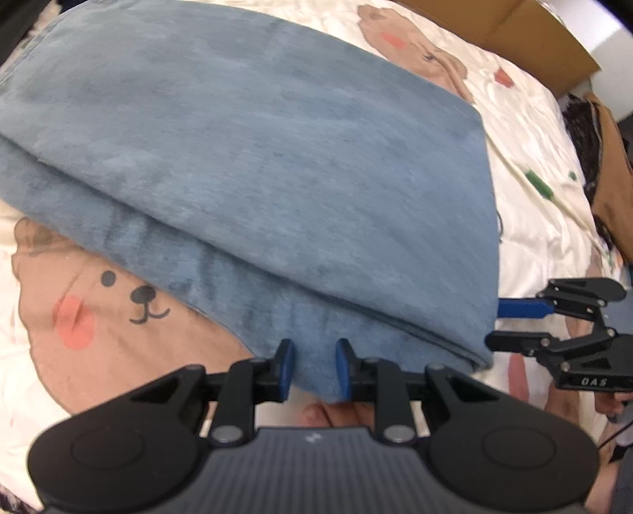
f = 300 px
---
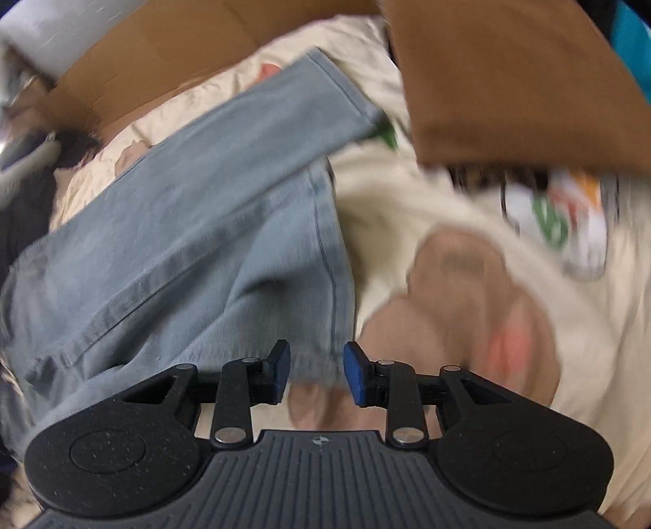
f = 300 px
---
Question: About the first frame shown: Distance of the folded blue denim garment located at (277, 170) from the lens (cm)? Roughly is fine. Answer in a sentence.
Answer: The camera's distance to the folded blue denim garment located at (277, 170) comes out to 19 cm.

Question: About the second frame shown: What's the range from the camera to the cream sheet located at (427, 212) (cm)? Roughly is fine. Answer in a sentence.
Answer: The cream sheet located at (427, 212) sits 22 cm from the camera.

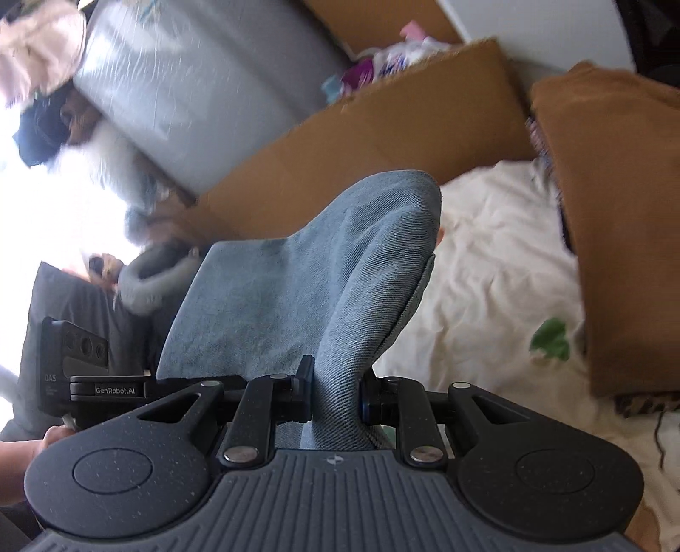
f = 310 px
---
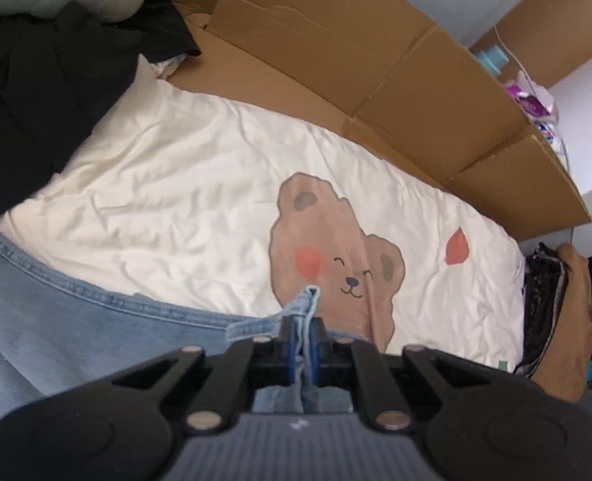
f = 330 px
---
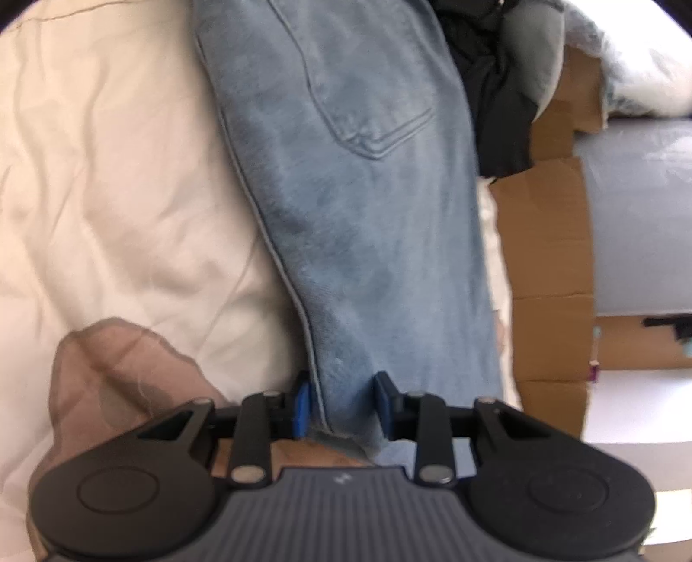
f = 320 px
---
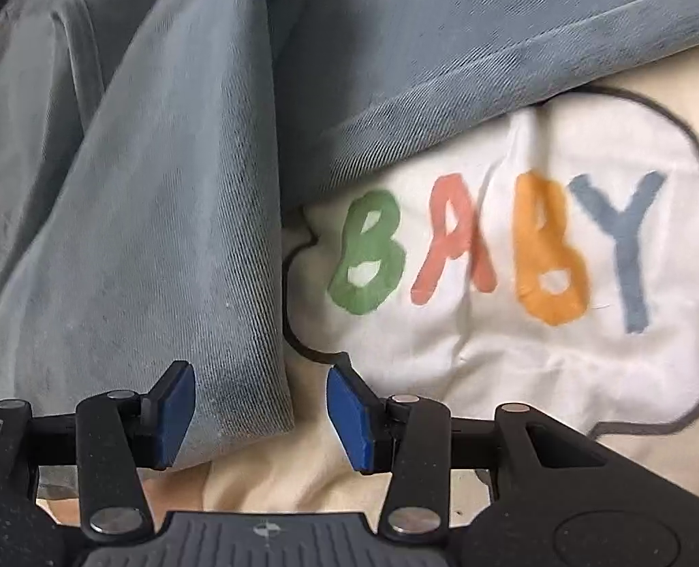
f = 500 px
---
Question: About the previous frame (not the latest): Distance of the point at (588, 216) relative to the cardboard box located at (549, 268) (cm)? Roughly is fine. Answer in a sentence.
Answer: The distance of the cardboard box located at (549, 268) from the point at (588, 216) is about 17 cm.

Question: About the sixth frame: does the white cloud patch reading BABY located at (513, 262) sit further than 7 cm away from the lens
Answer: Yes.

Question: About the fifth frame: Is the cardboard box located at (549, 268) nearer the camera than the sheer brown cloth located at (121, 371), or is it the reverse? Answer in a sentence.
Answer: Checking the cardboard box located at (549, 268) against the sheer brown cloth located at (121, 371), the one with less depth is the sheer brown cloth.

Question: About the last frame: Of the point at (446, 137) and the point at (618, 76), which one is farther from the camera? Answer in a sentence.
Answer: Between the point at (618, 76) and the point at (446, 137), the more distant from the lens is the point at (446, 137).

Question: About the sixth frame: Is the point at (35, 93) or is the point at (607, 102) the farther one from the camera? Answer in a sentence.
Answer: Of the two, the point at (35, 93) and the point at (607, 102), the farther is the point at (35, 93).

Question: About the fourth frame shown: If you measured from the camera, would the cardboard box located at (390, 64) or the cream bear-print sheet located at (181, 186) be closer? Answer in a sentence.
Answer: Depth-wise, of the cardboard box located at (390, 64) and the cream bear-print sheet located at (181, 186), the nearer is the cream bear-print sheet.

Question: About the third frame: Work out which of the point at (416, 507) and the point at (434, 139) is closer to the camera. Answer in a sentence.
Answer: For the point at (416, 507) versus the point at (434, 139), closer to the camera is the point at (416, 507).

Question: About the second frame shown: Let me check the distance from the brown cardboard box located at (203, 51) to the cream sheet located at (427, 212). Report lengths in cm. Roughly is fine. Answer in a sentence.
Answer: The distance separating the brown cardboard box located at (203, 51) and the cream sheet located at (427, 212) is roughly 53 cm.

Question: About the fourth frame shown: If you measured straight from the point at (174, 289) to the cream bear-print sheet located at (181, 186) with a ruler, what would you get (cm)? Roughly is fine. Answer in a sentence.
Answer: A straight line from the point at (174, 289) to the cream bear-print sheet located at (181, 186) would be 11 cm long.

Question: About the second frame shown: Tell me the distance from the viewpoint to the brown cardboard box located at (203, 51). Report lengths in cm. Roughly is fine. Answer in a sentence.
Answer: The brown cardboard box located at (203, 51) is at a depth of 43 cm.

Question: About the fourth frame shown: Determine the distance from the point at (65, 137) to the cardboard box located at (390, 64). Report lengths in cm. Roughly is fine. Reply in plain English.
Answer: Straight-line distance, the point at (65, 137) to the cardboard box located at (390, 64): 44 cm.

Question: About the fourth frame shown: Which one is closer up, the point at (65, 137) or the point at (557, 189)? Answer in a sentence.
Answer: For the point at (65, 137) versus the point at (557, 189), closer to the camera is the point at (65, 137).

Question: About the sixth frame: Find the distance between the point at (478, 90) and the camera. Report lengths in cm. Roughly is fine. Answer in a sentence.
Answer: Looking through the camera, the point at (478, 90) is about 17 cm away.

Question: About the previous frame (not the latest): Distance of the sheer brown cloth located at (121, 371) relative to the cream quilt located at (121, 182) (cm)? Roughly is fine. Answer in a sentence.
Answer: The real-world distance between the cream quilt located at (121, 182) and the sheer brown cloth located at (121, 371) is approximately 8 cm.

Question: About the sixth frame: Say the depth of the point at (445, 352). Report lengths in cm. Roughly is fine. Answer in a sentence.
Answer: The camera is separated from the point at (445, 352) by 17 cm.

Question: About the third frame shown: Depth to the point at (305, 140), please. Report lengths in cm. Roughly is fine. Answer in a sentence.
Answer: From the lens, the point at (305, 140) is about 51 cm away.

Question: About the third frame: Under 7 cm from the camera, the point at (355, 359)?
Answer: No.

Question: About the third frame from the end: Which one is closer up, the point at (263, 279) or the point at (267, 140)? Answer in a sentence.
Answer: Of the point at (263, 279) and the point at (267, 140), the one in front from the camera's view is the point at (263, 279).

